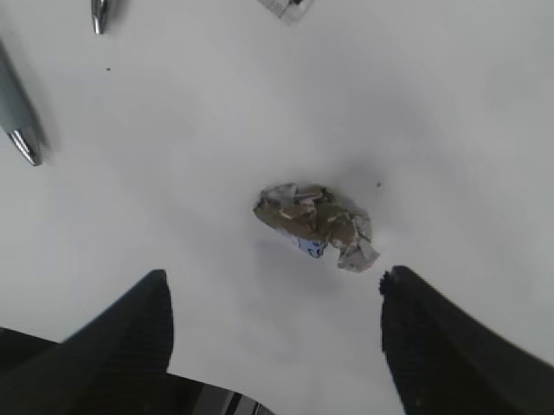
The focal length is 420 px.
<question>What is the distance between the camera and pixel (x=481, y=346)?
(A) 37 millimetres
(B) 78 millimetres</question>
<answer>(B)</answer>
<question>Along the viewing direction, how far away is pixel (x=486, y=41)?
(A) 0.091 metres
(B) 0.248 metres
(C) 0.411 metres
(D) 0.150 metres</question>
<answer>(D)</answer>
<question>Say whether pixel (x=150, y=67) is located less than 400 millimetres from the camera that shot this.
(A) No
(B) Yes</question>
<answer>(B)</answer>
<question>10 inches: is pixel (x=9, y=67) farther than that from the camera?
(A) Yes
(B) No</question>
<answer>(B)</answer>
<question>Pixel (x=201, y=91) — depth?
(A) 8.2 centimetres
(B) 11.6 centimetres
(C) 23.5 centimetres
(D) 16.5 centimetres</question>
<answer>(D)</answer>
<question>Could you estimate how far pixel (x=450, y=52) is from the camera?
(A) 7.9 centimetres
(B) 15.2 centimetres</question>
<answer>(B)</answer>
